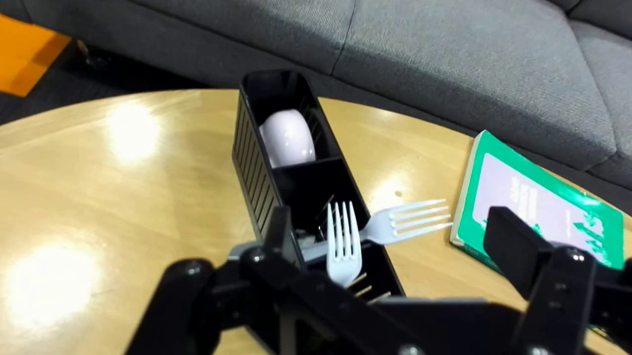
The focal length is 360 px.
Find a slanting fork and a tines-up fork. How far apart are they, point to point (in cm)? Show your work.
Slanting fork: at (387, 227), depth ≈ 24.9 cm
Tines-up fork: at (343, 264), depth ≈ 23.8 cm
Gap in the image plane ≈ 3.9 cm
Depth gap = 24.9 − 23.8 = 1.1 cm
Distance = √(gap in the image plane² + depth gap²) = √(3.9² + 1.1²) = 4.1 cm
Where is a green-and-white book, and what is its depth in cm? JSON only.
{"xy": [548, 195], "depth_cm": 51.9}
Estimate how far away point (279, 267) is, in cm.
10.8
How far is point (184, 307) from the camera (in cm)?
9.0
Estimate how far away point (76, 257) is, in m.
0.30
